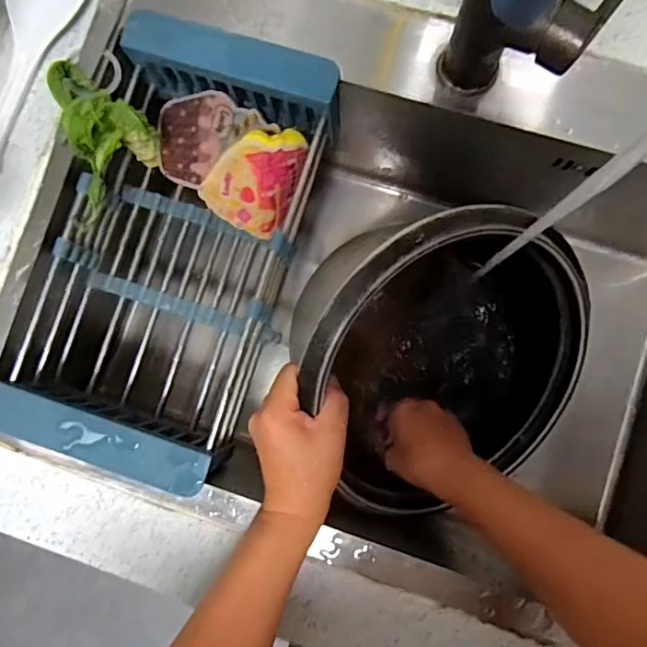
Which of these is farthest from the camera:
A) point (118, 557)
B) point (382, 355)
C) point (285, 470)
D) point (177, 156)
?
point (382, 355)

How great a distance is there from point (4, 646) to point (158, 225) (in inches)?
48.10

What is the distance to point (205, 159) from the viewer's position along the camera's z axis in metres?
0.50

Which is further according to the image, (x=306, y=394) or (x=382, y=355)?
(x=382, y=355)

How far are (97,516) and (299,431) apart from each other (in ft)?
0.61

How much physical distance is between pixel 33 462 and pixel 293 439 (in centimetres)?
22.2

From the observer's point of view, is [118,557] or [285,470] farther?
[118,557]

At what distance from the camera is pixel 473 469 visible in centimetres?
41.2

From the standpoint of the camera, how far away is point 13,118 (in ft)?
1.48

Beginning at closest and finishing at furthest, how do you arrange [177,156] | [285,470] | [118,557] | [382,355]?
[285,470]
[118,557]
[177,156]
[382,355]

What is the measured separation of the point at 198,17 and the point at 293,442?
368mm

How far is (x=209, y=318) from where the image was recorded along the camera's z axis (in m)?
0.51

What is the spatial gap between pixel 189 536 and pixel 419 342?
0.29 metres

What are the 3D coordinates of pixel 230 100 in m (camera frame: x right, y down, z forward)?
(-0.086, -0.206, 0.486)

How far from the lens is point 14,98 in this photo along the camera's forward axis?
451 mm

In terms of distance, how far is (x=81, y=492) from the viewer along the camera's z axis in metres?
0.42

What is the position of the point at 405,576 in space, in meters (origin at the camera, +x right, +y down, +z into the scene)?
(0.062, 0.193, 0.407)

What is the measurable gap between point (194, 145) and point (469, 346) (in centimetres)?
33.5

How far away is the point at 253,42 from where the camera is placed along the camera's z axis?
1.477 feet

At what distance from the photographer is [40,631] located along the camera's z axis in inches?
47.51

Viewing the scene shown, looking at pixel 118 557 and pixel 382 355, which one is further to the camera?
pixel 382 355

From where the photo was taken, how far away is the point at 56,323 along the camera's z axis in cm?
48.7

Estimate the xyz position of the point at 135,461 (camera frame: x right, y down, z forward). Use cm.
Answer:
(-15.1, 11.1, 42.4)
